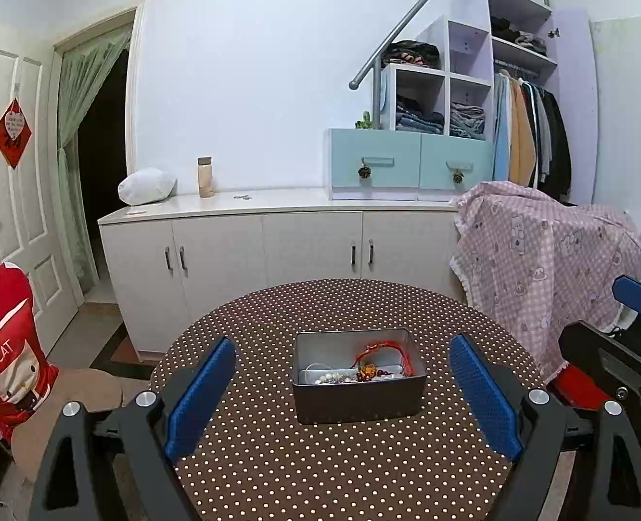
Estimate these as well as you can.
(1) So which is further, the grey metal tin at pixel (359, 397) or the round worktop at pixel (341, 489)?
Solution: the grey metal tin
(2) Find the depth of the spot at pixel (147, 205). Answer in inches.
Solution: 49.6 inches
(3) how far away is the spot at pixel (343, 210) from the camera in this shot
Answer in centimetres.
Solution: 109.6 centimetres
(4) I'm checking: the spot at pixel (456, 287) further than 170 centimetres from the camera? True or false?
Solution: false
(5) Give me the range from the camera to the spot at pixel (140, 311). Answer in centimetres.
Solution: 120.2 centimetres
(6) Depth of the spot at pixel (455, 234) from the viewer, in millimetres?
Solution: 1152 millimetres
